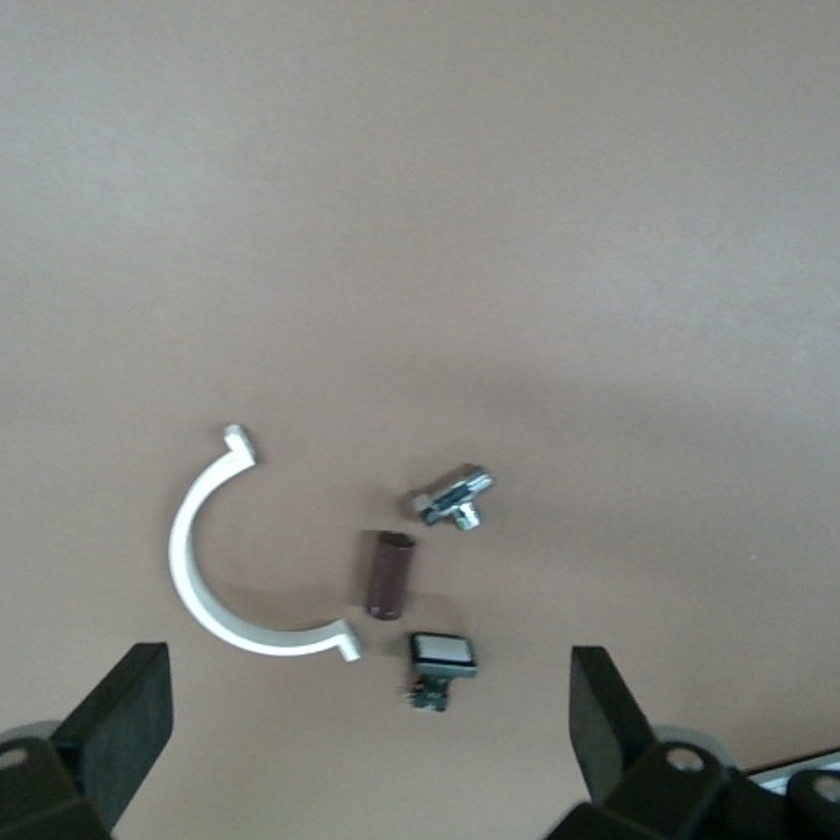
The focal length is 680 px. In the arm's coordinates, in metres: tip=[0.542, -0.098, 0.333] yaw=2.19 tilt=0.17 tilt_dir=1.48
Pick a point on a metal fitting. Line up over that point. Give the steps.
Metal fitting: at (448, 499)
Where the gripper would land: (337, 422)
Error right in the image: about 0.078 m
Error up in the image: about -0.058 m
Image right, in the arm's axes = (cos(yaw), sin(yaw)) = (cos(2.19), sin(2.19)) = (-0.580, 0.814)
Image up, in the arm's axes = (-sin(yaw), cos(yaw)) = (-0.814, -0.580)
Move = error right * image right + error up * image up = 0.078 * (-0.580, 0.814) + (-0.058) * (-0.814, -0.580) = (0.002, 0.097) m
Goal = tip + move = (0.542, -0.098) + (0.002, 0.097) = (0.544, -0.001) m
Distance to move = sqrt(0.002^2 + 0.097^2) = 0.097 m
Lined up before moving (within 0.02 m)? 0.097 >= 0.02, so no
